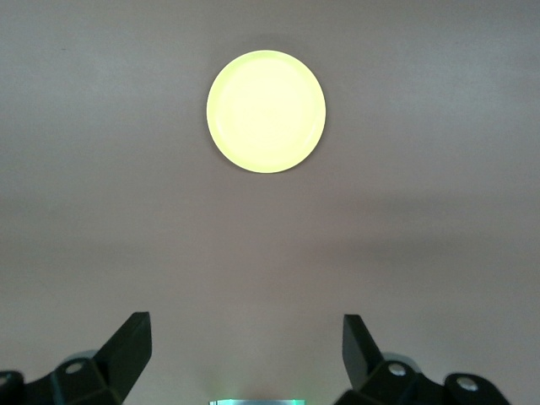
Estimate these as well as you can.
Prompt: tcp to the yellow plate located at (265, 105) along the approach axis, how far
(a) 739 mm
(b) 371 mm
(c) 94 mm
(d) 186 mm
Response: (b)

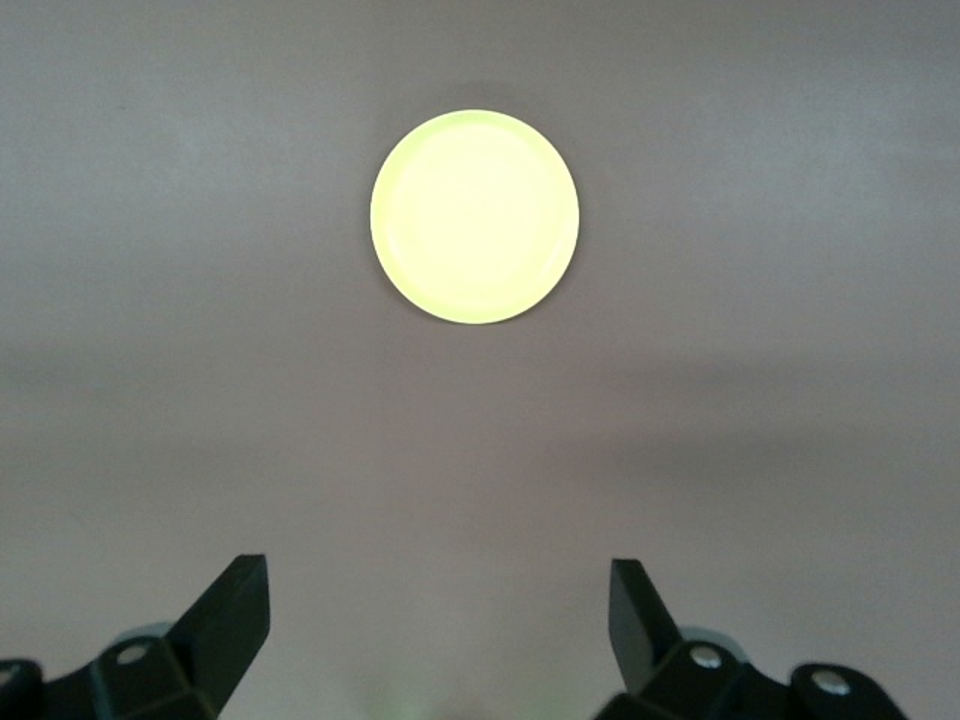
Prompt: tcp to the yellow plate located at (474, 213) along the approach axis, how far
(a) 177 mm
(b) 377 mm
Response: (b)

